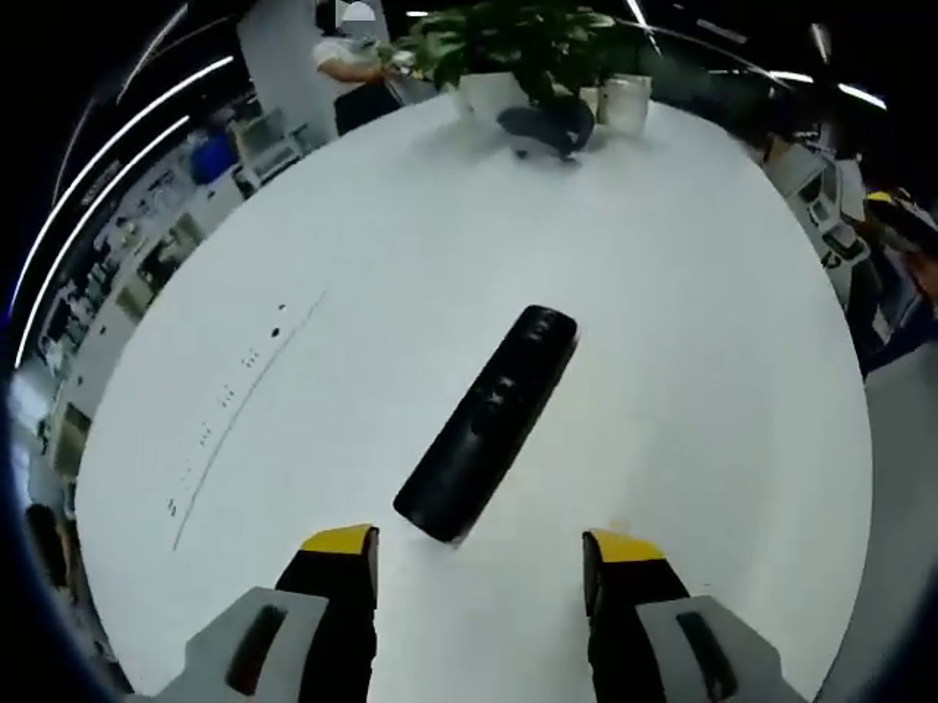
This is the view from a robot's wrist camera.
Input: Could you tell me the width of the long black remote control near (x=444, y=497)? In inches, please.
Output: 1.7 in
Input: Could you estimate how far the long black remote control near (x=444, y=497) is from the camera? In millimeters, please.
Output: 153 mm
